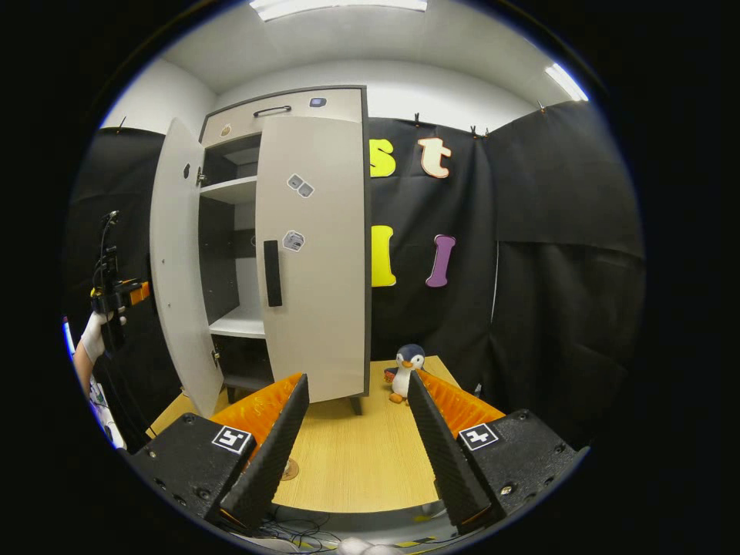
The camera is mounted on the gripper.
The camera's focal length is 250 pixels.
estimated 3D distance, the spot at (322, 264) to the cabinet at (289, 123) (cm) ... 41.6
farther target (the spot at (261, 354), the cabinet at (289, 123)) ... spot at (261, 354)
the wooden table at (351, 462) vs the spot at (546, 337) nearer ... wooden table at (351, 462)
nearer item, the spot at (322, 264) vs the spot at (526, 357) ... spot at (322, 264)
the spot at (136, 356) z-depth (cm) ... 71.3
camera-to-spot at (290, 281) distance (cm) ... 53.6
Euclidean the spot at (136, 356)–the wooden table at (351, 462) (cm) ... 105.5
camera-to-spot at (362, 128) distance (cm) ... 54.7
